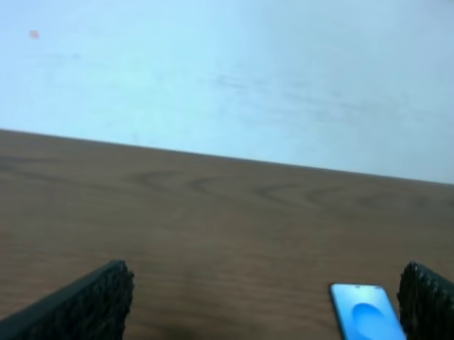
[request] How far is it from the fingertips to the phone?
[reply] ~31.1 centimetres
